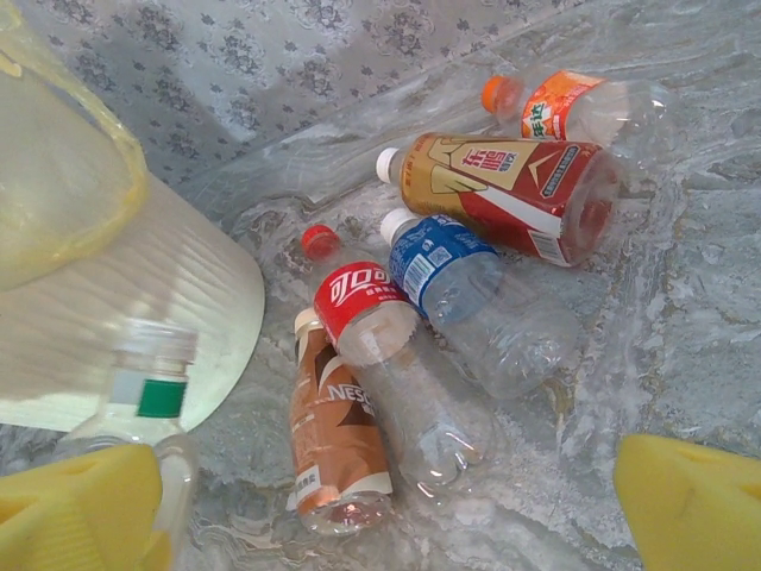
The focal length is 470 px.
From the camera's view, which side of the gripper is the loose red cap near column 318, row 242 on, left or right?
left
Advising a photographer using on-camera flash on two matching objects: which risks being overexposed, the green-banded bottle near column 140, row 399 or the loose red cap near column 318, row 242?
the green-banded bottle
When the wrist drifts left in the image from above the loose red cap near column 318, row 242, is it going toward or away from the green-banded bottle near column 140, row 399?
toward
